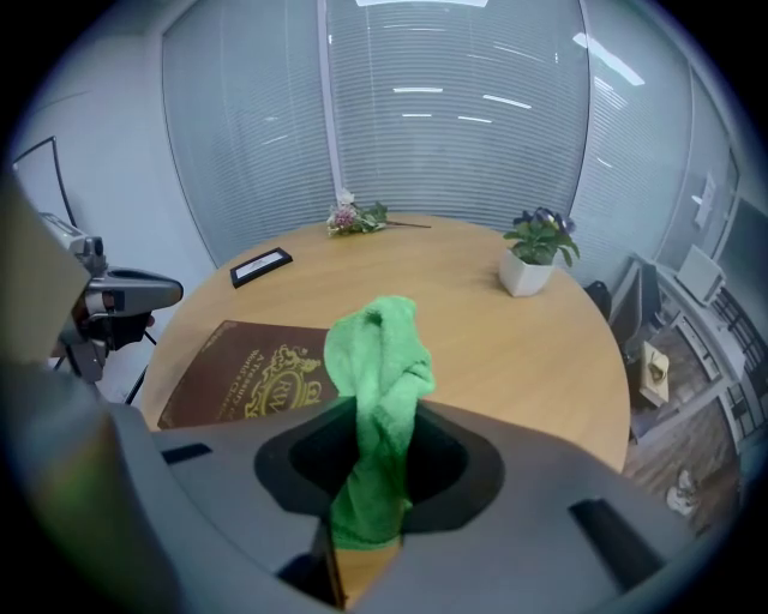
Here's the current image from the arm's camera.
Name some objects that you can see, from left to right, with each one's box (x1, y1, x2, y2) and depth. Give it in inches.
brown menu: [158, 320, 337, 429], 5.6 in
black framed sign: [230, 247, 293, 288], 14.3 in
potted plant: [499, 207, 580, 296], 9.1 in

